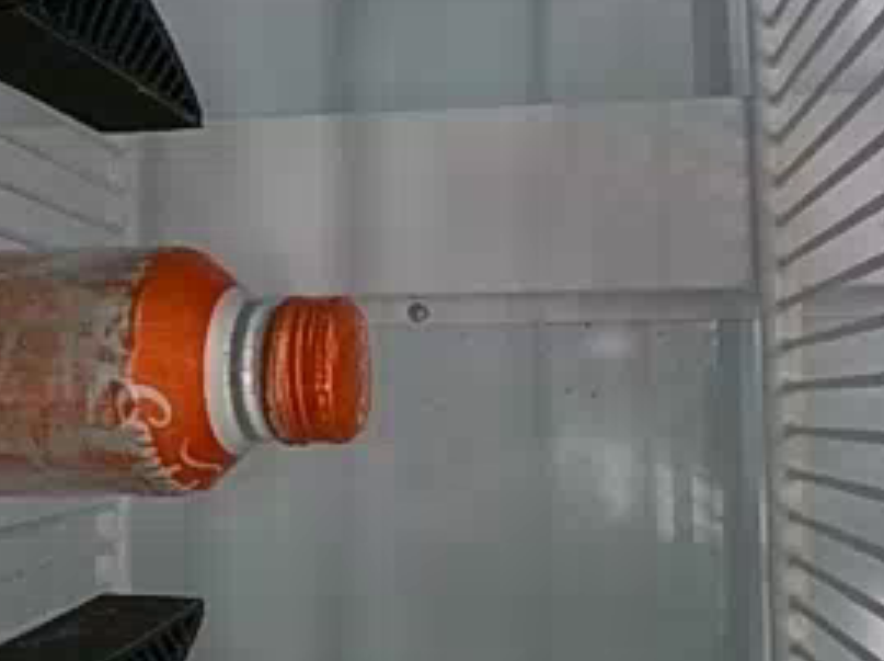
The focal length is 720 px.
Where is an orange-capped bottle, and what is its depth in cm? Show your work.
Position in the image: (24, 373)
Opposite edges: (123, 251), (123, 491)
Size in the image = 491 - 251 = 240 px
Real size ~ 5.7 cm
Depth = focal length * real size / size in the image = 720 * 5.7 / 240 = 17.1 cm
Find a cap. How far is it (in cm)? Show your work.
Position in the image: (323, 369)
Opposite edges: (317, 297), (317, 442)
Size in the image = 442 - 297 = 145 px
Real size ~ 3.5 cm
Depth = focal length * real size / size in the image = 720 * 3.5 / 145 = 17.4 cm
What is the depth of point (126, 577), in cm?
31.5
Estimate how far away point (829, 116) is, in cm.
29.1
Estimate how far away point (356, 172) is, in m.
0.321
